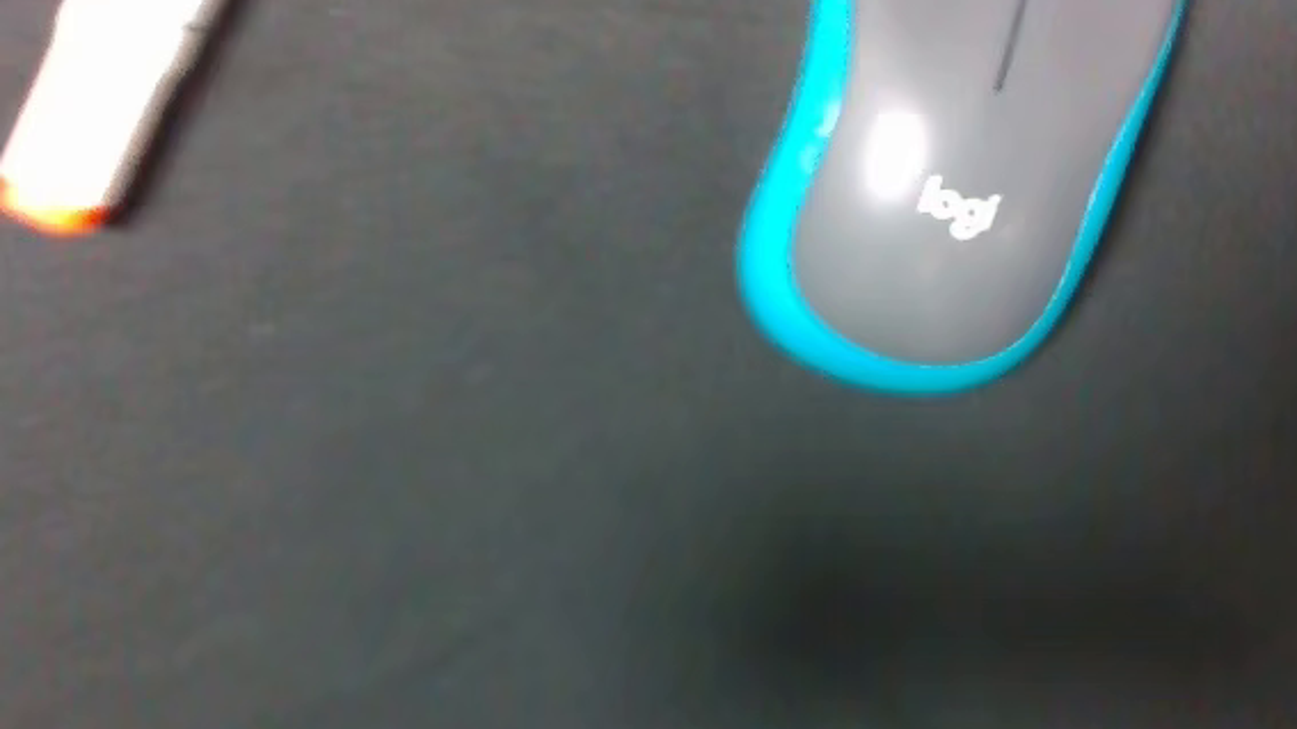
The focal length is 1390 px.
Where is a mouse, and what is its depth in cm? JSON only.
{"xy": [932, 202], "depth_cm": 21.3}
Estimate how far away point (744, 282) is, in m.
0.234
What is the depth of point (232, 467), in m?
0.247
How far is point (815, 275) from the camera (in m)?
0.220
